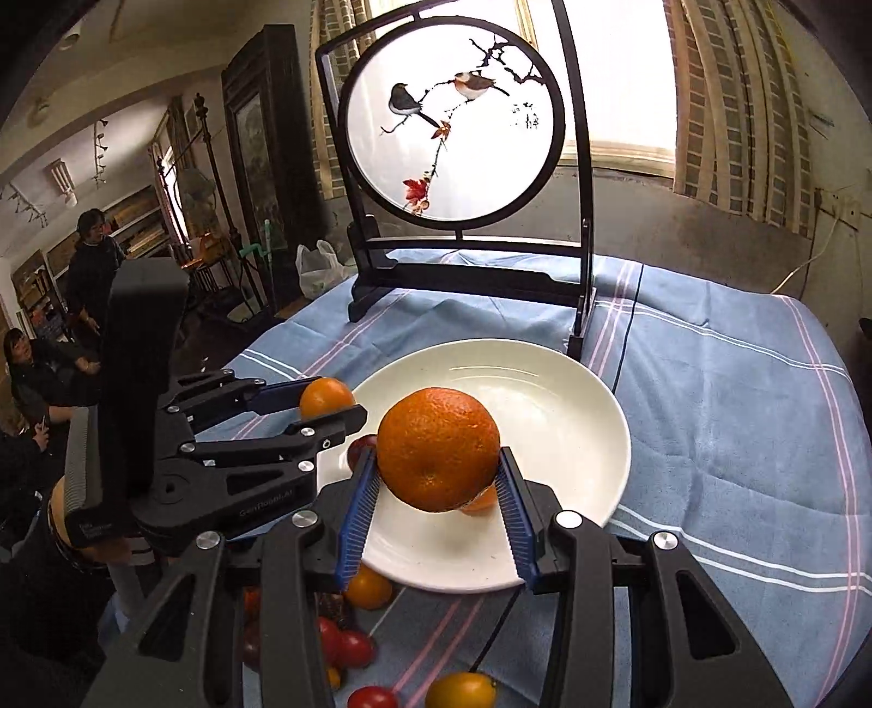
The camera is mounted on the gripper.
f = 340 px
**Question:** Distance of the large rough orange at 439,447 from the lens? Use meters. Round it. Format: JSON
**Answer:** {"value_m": 0.10}

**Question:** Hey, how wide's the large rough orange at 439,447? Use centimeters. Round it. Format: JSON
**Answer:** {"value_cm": 4}

